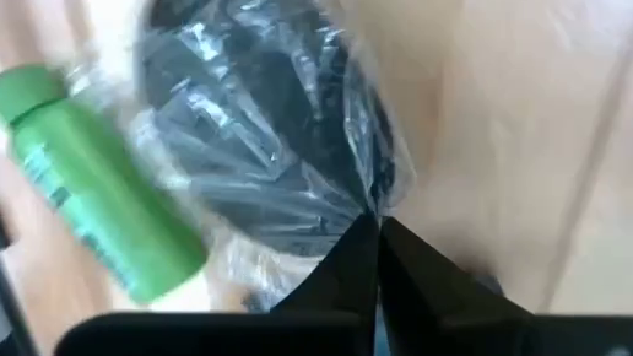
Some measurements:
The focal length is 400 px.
Could you figure out which of the dark tin at pixel column 253, row 125 and the spot at column 112, row 211 is farther away? Answer: Looks like the spot at column 112, row 211.
How much extra depth does the spot at column 82, row 109 have over the spot at column 328, row 190? Answer: Close to 1.1 in.
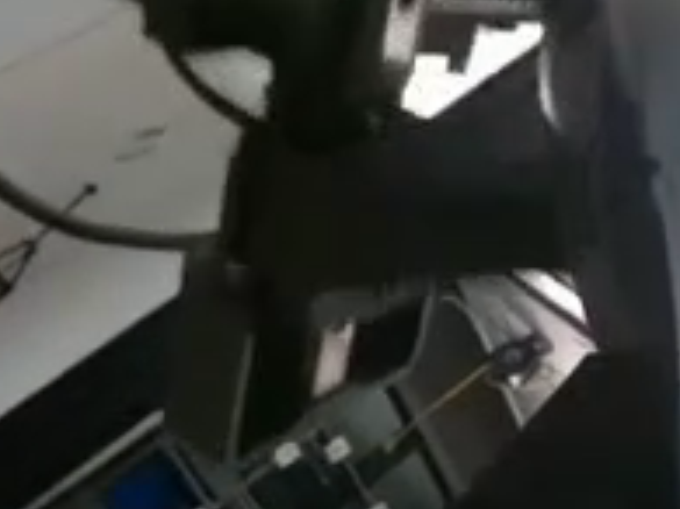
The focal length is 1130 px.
Could you figure out which of the spot at column 315, row 291 and the spot at column 130, row 134 is farther away? Answer: Looks like the spot at column 130, row 134.
How much extra depth does the spot at column 8, row 423 have over the spot at column 399, row 231? Answer: Close to 15.6 in.
